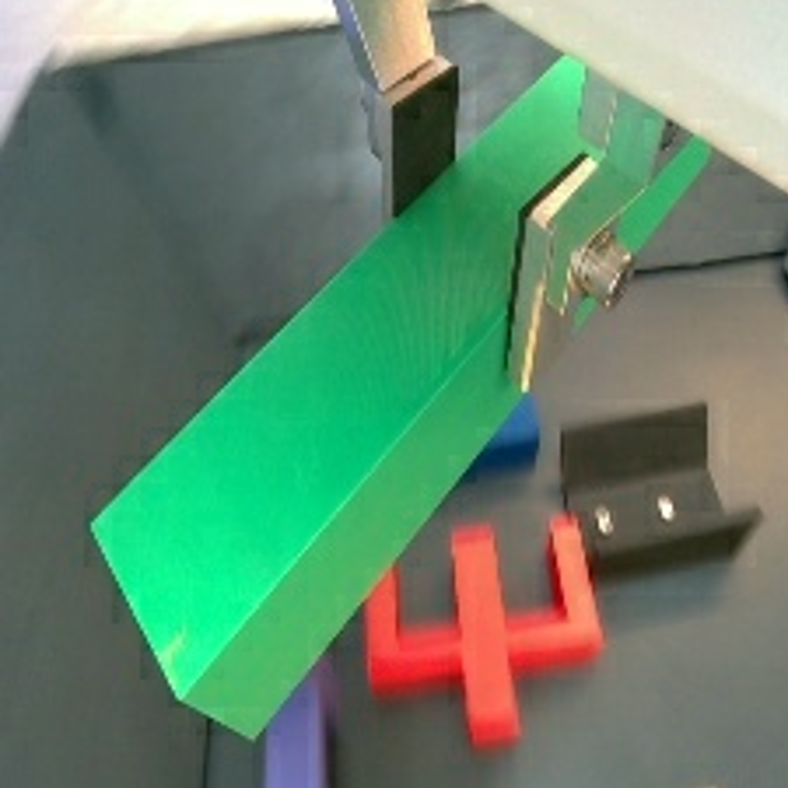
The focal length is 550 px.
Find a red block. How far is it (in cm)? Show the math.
Position in the image: (481, 653)
Edge pixels: (369, 649), (595, 622)
Size in pixels = √((595 - 369)² + (649 - 622)²) = 228 px
Real size ≈ 15.1 cm
Depth = focal length · real size / size in pixels = 550 · 15.1 / 228 = 36.4 cm
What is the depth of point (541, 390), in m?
0.493
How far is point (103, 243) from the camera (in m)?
0.441
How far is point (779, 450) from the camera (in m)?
0.456
